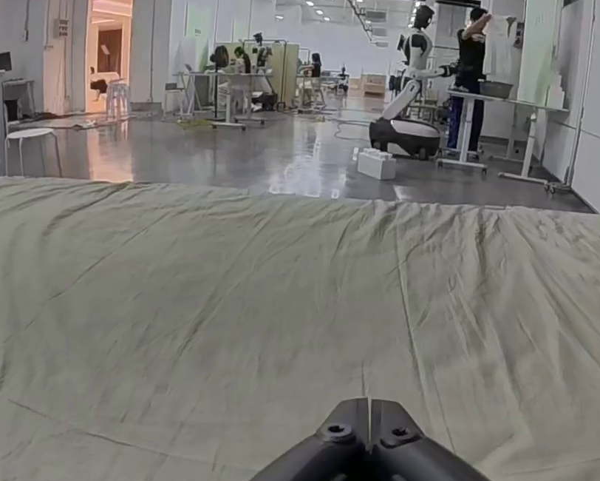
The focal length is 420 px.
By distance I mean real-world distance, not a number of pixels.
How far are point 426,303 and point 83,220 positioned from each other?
687 mm

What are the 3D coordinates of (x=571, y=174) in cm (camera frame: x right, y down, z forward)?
(224.4, -54.9, 295.8)

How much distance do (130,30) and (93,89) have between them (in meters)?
1.272

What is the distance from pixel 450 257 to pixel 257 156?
3.516 meters

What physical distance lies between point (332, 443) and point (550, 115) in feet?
14.561

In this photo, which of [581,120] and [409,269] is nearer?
[409,269]

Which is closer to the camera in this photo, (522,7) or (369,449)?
(369,449)

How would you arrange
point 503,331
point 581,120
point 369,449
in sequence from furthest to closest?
point 581,120
point 503,331
point 369,449

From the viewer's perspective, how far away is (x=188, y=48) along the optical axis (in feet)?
22.419

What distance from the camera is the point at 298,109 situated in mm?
6771

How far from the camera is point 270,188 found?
3014mm

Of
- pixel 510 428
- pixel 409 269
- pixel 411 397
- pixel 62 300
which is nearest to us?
pixel 510 428

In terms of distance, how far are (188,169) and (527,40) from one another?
3646mm

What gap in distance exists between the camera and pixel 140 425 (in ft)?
1.119

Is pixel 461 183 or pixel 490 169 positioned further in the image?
pixel 490 169

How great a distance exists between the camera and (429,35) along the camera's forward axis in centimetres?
386.1

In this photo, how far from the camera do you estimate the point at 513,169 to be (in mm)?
3833

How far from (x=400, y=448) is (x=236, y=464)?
0.275 metres

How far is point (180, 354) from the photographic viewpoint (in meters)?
0.440

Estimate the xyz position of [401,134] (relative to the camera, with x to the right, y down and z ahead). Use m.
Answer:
(0.960, -1.022, 3.855)

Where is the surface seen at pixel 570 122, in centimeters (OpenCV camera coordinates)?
(232.4, -103.5, 303.0)

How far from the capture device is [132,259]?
0.655 m

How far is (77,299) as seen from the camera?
52.9cm
